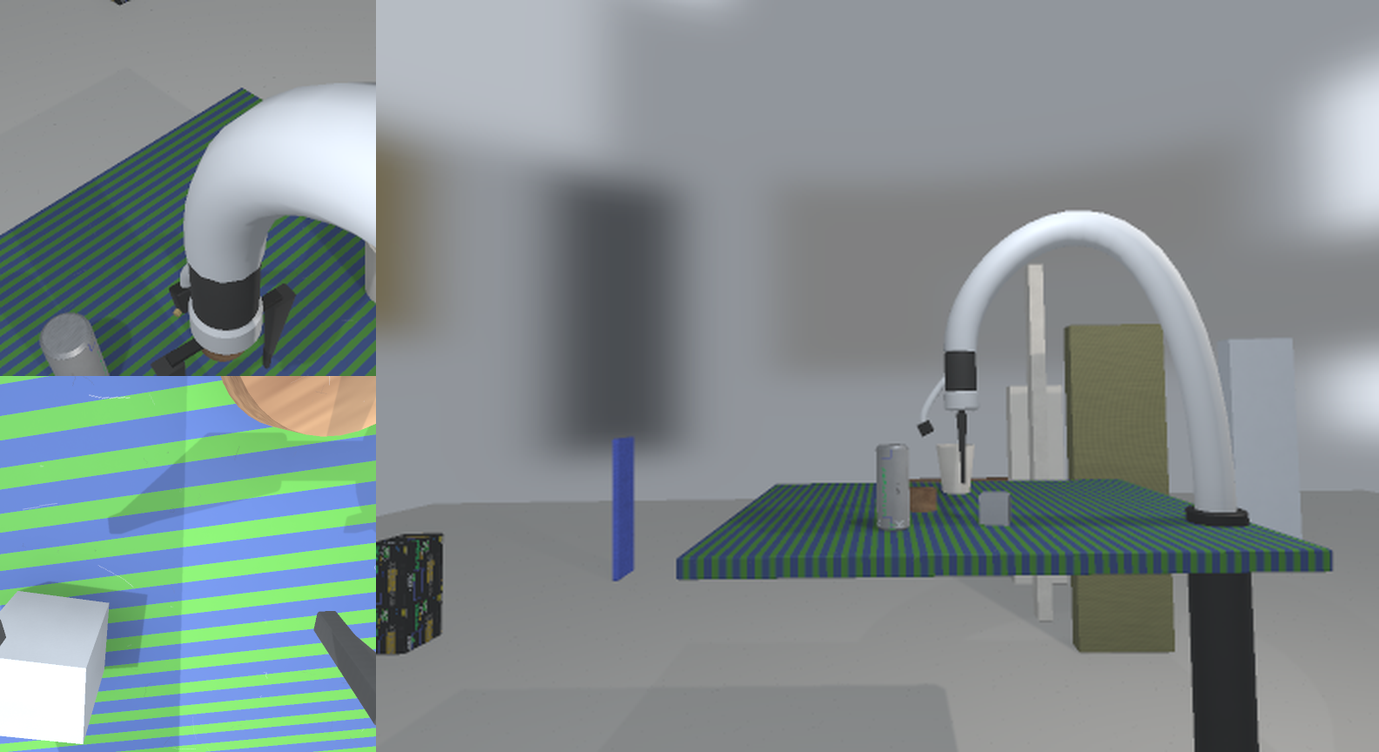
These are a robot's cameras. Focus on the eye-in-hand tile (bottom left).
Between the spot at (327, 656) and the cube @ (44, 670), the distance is 151 mm.
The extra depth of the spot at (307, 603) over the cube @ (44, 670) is 45 mm.
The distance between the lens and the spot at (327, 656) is 187 mm.
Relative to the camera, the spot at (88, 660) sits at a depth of 130 mm.
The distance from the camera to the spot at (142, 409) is 128 mm.
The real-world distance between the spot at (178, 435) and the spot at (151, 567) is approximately 62 mm.
